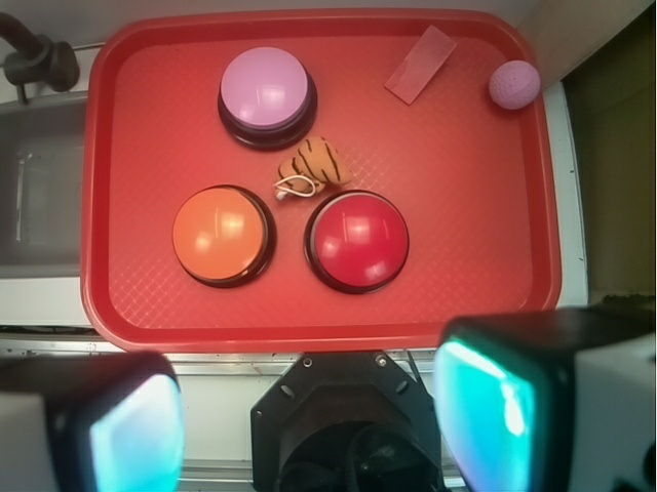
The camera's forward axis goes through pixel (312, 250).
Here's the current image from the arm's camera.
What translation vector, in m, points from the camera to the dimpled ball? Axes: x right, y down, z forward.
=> [0.171, -0.143, 0.275]
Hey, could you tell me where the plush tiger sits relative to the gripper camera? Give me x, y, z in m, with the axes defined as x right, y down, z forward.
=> [0.004, -0.065, 0.256]
